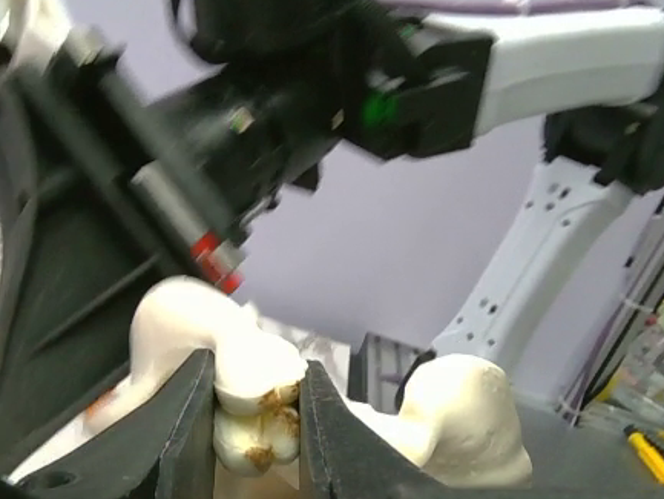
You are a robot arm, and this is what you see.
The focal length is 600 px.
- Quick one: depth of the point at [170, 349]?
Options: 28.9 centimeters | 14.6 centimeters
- 14.6 centimeters
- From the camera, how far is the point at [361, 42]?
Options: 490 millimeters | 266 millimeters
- 266 millimeters
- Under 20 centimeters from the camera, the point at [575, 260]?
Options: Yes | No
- No
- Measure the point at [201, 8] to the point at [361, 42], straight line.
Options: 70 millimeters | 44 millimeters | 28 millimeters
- 70 millimeters
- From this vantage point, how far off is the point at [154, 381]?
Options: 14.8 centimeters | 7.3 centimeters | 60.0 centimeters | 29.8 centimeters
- 14.8 centimeters
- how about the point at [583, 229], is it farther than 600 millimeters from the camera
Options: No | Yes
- No
